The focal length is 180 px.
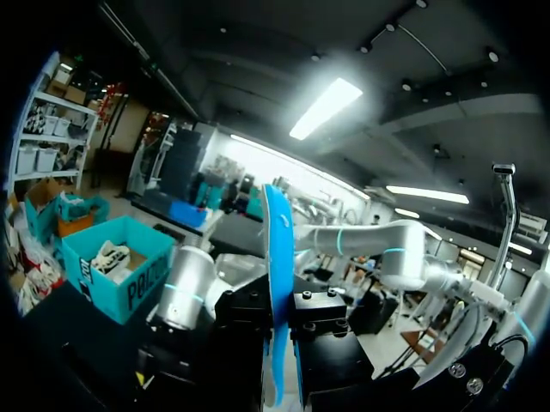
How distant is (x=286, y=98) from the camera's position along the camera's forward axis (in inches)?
111.66

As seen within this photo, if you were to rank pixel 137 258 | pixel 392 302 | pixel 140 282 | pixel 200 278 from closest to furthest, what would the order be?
pixel 200 278 < pixel 140 282 < pixel 137 258 < pixel 392 302

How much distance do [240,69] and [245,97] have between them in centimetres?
93.3

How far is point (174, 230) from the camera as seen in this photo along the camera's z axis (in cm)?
134.8

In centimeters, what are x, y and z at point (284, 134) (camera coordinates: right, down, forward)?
(11.1, -197.1, 440.4)

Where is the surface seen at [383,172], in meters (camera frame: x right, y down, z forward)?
(2.655, -0.966, 4.040)

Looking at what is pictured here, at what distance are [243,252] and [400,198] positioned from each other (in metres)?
5.107

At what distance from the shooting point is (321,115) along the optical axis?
2.061 meters

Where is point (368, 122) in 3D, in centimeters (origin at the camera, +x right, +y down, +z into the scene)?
(143.5, -143.6, 244.8)

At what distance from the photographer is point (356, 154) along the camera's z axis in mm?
3984

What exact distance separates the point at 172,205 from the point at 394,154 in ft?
12.300

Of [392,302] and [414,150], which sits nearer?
[392,302]

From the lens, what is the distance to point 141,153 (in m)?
2.987

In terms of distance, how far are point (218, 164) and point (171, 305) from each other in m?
4.307

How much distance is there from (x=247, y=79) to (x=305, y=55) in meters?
1.447

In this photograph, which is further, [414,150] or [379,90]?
[414,150]

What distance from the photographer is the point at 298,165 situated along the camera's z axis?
464.7cm

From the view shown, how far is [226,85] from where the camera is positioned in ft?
9.993

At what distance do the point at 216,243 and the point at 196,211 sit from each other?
1.308ft

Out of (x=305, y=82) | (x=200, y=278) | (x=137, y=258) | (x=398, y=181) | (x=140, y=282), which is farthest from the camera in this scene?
(x=398, y=181)

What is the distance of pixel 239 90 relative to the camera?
10.203 ft

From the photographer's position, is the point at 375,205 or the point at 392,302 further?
the point at 375,205

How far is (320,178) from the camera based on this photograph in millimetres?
4740
